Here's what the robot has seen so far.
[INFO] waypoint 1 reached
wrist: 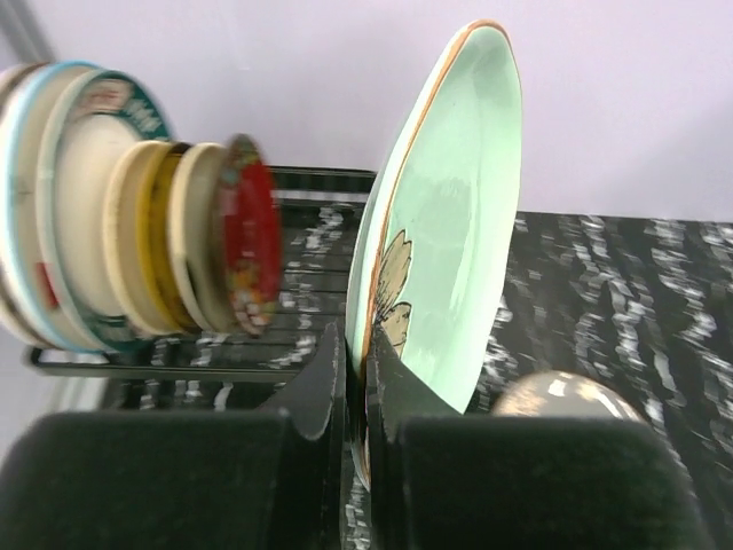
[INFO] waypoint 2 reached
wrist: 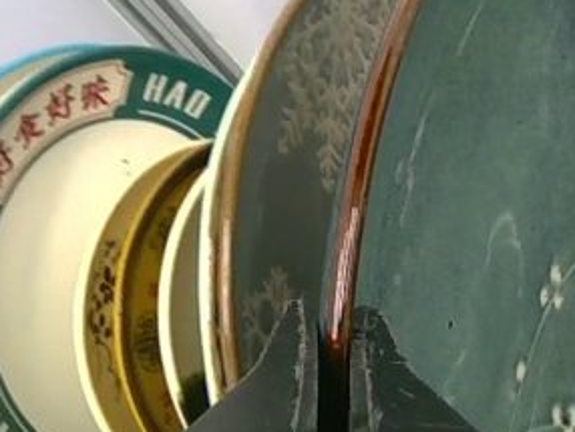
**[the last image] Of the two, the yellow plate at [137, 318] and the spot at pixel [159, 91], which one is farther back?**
Of the yellow plate at [137, 318] and the spot at pixel [159, 91], the one with the larger depth is the spot at pixel [159, 91].

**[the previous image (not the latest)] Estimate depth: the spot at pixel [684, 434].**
The spot at pixel [684, 434] sits 0.580 m from the camera.

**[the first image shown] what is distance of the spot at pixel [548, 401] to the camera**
In camera coordinates, the spot at pixel [548, 401] has a depth of 0.562 m.

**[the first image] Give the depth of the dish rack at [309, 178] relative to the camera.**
The camera is separated from the dish rack at [309, 178] by 0.695 m.

